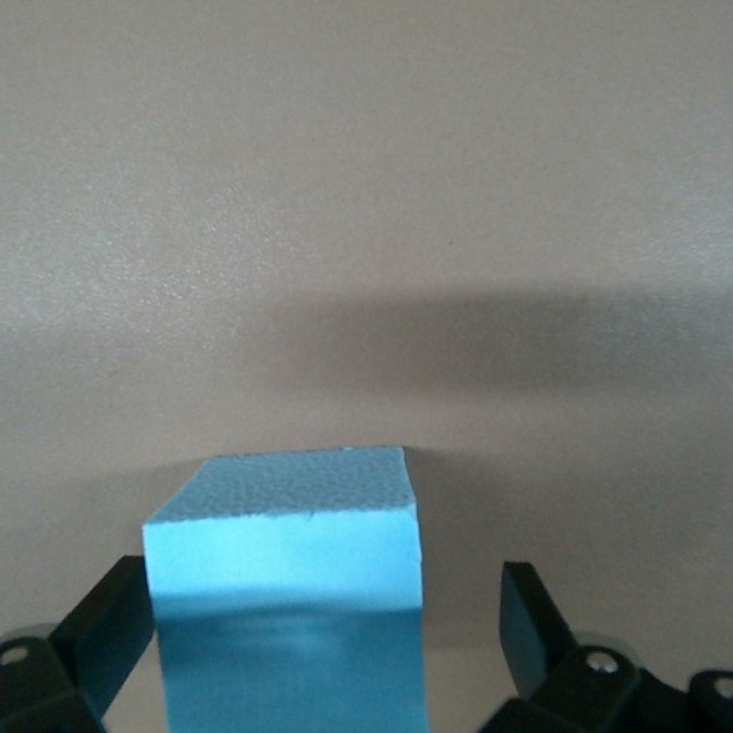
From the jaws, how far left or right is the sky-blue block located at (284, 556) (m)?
left 0.006m

